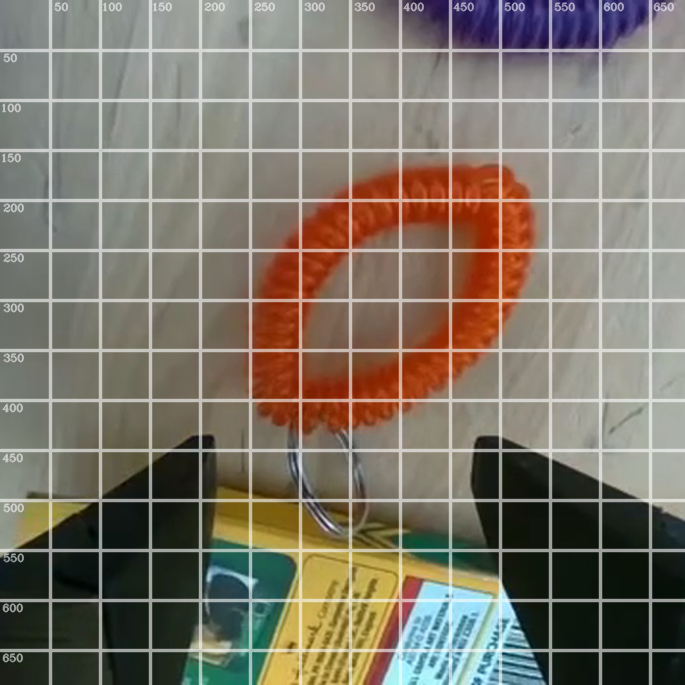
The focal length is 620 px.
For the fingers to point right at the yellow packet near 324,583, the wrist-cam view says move down.
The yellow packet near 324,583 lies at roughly 12.0 cm from the camera.
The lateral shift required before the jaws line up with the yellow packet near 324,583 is 0.4 cm to the left.
